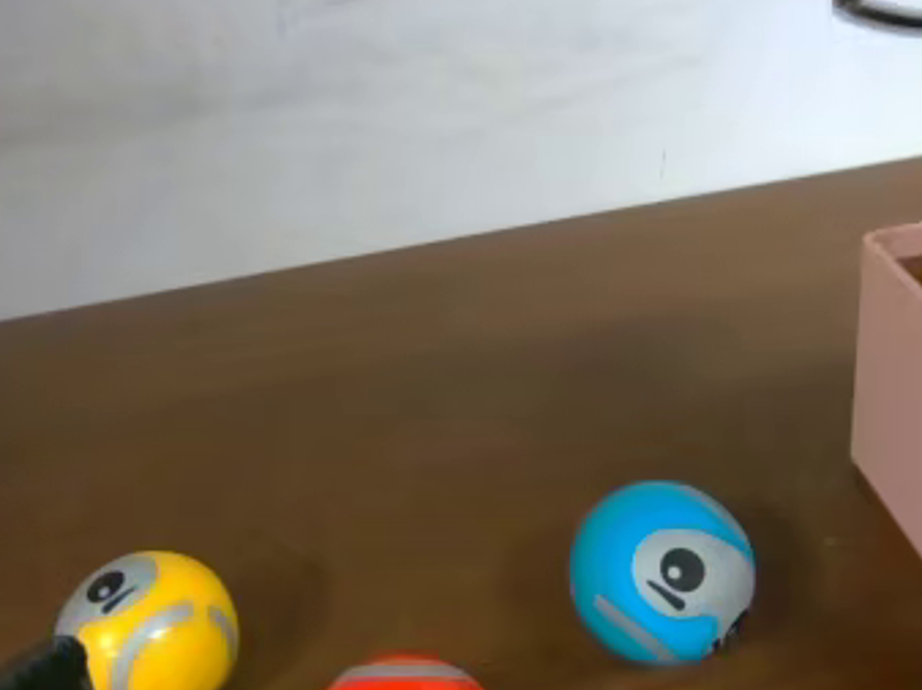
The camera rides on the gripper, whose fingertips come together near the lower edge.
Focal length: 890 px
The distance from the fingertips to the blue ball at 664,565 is 17.5 cm.
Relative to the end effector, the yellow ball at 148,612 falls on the left.
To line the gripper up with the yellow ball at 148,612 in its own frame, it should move 11.9 cm to the left and 11.9 cm down.
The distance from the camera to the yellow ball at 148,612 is 27.7 cm.
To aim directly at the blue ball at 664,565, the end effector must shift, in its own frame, down.
